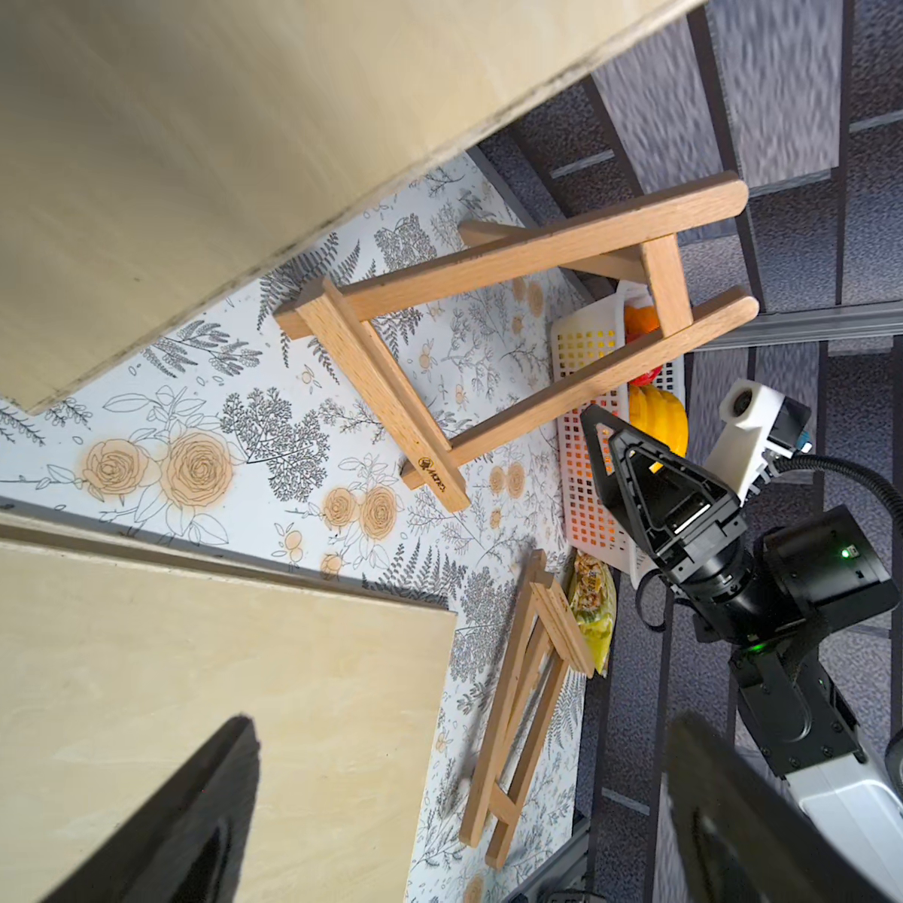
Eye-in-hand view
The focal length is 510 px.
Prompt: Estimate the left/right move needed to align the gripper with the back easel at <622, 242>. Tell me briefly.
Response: Maybe 9.0 centimeters right.

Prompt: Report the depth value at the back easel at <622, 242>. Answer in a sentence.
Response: The depth is 27.6 centimeters.

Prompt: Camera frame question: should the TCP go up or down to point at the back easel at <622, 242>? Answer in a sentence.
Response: The gripper should go up.

